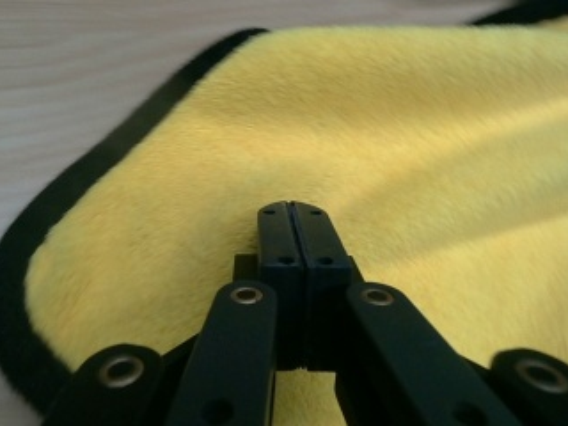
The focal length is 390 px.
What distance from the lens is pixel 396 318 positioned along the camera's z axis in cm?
6.5

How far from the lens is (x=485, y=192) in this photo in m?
0.171

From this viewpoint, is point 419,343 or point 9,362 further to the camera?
point 9,362

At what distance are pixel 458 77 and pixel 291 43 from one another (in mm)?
77

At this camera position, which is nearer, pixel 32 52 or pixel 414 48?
pixel 32 52

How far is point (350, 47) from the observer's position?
0.164 meters

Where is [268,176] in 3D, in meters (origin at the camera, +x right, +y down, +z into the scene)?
(-0.006, -0.013, 0.142)

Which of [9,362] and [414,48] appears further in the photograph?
[414,48]

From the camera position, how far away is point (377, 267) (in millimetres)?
138

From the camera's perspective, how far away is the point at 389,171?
16.1 centimetres

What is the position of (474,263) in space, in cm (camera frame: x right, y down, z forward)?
(7.5, 2.0, 15.8)

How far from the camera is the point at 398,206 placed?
150 millimetres

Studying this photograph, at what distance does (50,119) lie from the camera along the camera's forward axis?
0.139 m

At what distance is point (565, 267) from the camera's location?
173 mm

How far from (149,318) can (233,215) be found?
4.3 centimetres

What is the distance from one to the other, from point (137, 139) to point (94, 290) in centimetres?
5.9

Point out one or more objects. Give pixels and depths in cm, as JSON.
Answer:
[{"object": "yellow cloth", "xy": [410, 134], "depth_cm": 17.3}]

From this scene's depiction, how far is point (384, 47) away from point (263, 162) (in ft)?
0.251
